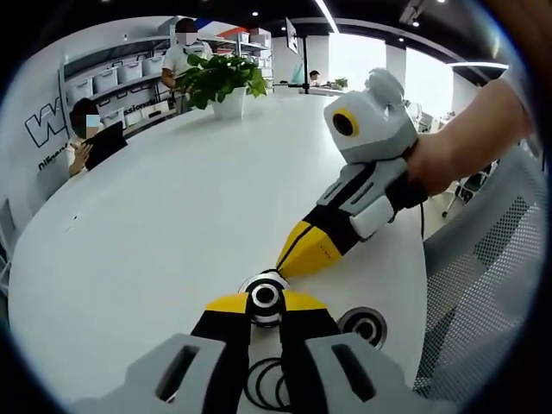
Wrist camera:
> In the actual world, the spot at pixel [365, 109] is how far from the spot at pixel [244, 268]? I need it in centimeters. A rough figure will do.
17
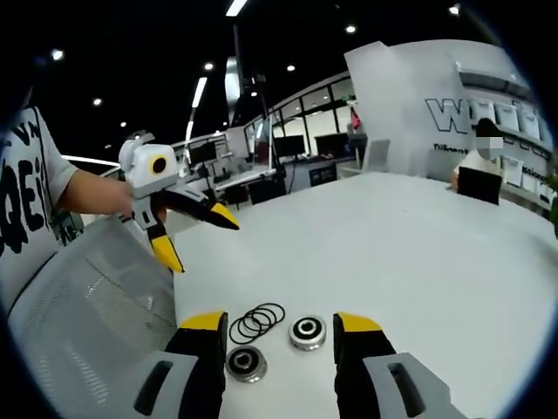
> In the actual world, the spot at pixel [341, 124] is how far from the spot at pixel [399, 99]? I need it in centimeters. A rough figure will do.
137
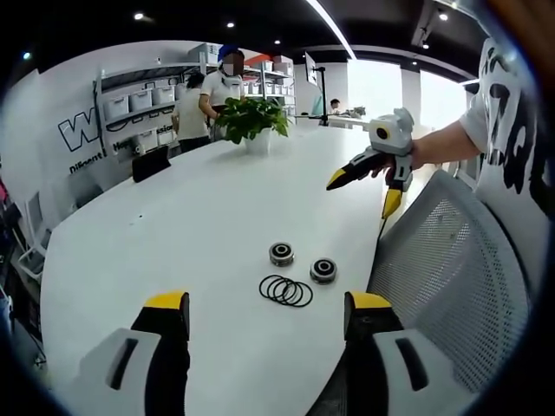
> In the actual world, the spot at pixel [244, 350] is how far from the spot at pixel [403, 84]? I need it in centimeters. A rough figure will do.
564
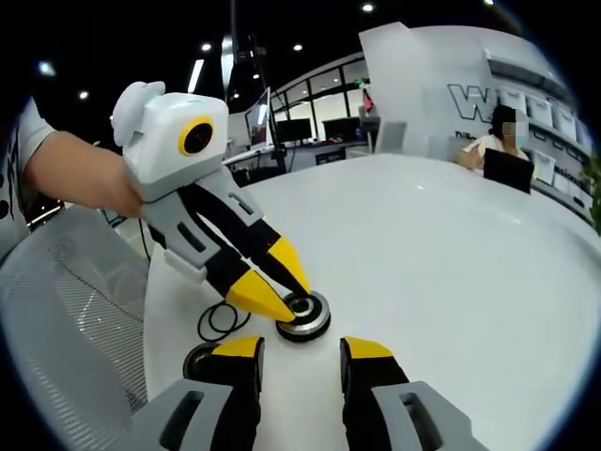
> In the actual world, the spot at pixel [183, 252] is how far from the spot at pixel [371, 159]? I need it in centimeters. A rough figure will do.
90
